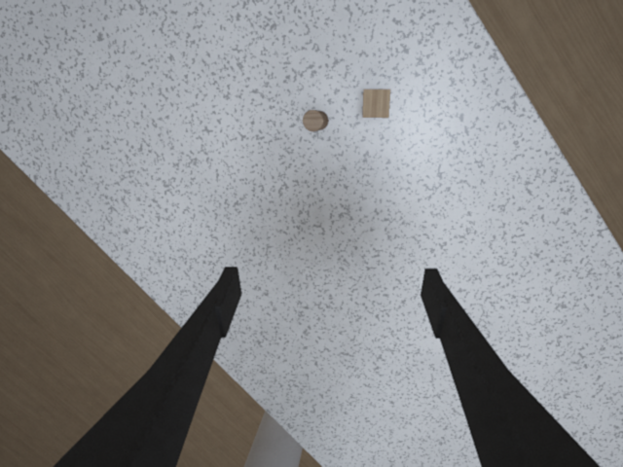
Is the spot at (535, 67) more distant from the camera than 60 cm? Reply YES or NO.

YES

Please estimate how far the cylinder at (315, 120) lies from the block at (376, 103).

about 6.1 cm

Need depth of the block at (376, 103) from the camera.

about 32.1 cm

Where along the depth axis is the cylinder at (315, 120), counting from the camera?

about 32.1 cm

